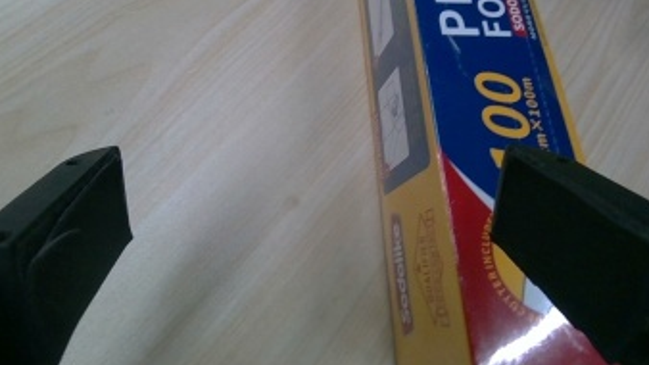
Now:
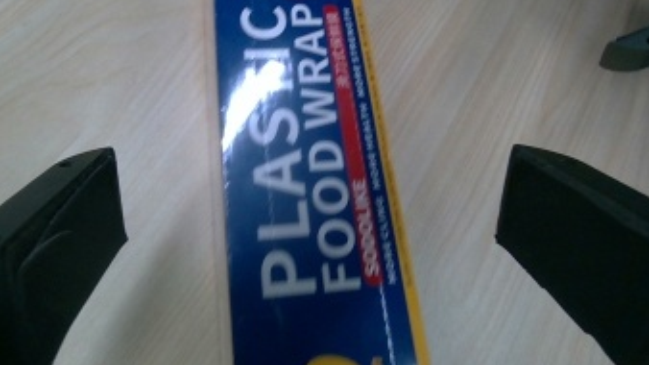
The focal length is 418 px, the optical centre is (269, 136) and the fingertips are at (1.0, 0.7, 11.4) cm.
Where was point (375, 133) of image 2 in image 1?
out of view
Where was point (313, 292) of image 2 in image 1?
[478, 35]
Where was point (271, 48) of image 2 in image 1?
out of view
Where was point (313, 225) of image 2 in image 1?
out of view
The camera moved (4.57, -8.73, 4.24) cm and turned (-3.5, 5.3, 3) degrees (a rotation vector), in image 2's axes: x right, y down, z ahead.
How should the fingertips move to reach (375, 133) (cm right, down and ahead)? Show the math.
In image 1: out of view, so can't triangulate
Depth ~ 12.5 cm
Right of the camera = (x - centre x) * depth / focal length = (375 - 269) * 12.5 / 418 = 3.2 cm
Down from the camera = (y - centre y) * depth / focal length = (133 - 136) * 12.5 / 418 = -0.1 cm
Offset = (right, down, depth) - fingertips = (3.2, -0.1, 12.5) - (1.0, 0.7, 11.4) = (2.2, -0.8, 1.1) cm
Is that point where the fingertips would close? maybe
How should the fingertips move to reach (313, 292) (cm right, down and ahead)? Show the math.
In image 1: (478, 35)
Lens distortion: small
Corrected for the turn = (478, 35) rotated by (3.5, -5.3, -3) degrees = (429, 3)
Shift in y = 3 - 292 = -289 px
Pixels from centre = 3 - 136 = -133 px
Depth = (focal length * move down - pixels from centre * move ahead) / shift = (418 * (-8.73) - (-133) * 4.24) / (-289) = (-3649.14 - (-563.92)) / (-289) = -3085.22 / (-289) = 10.7 cm
Right of the camera = (x - centre x) * depth / focal length = (313 - 269) * 10.7 / 418 = 1.1 cm
Down from the camera = (y - centre y) * depth / focal length = (292 - 136) * 10.7 / 418 = 4.0 cm
Offset = (right, down, depth) - fingertips = (1.1, 4.0, 10.7) - (1.0, 0.7, 11.4) = (0.1, 3.3, -0.7) cm
Is that point where the fingertips would close? no
